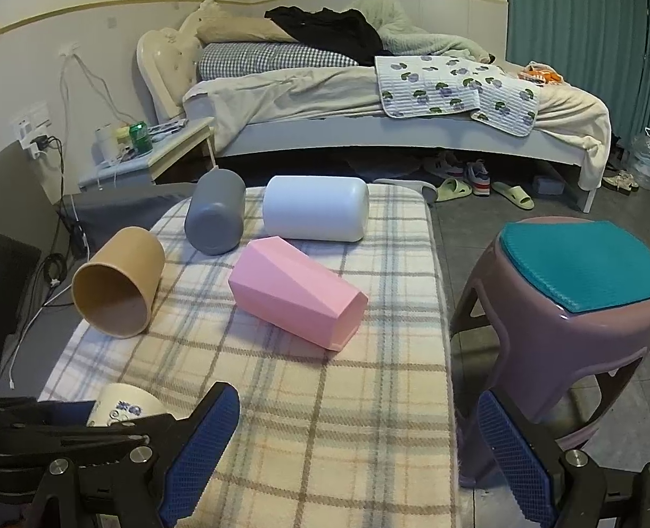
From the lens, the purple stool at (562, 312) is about 31 centimeters away.
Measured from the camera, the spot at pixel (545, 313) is 32 centimeters away.
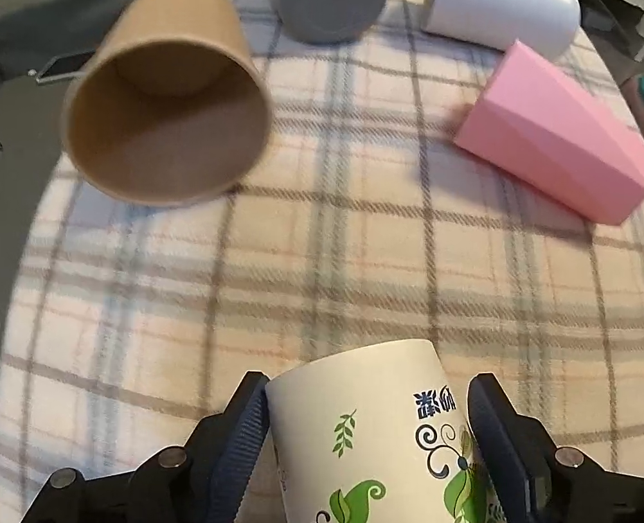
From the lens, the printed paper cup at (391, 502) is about 8 centimeters away.
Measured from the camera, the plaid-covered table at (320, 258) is 17 centimeters away.
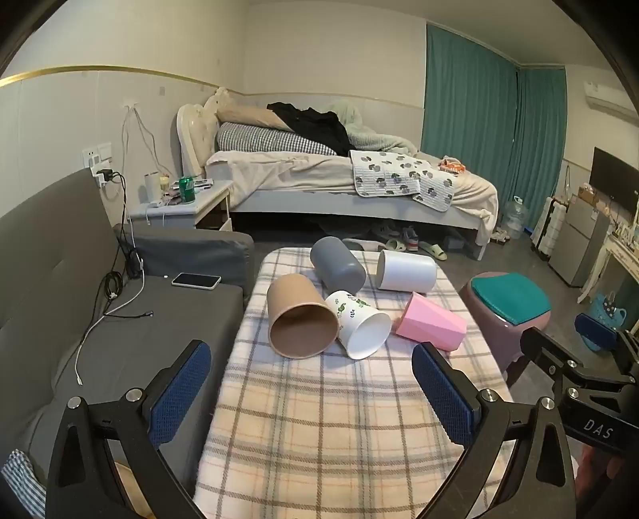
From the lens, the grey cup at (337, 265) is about 40 centimeters away.
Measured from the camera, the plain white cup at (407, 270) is 40 centimeters away.
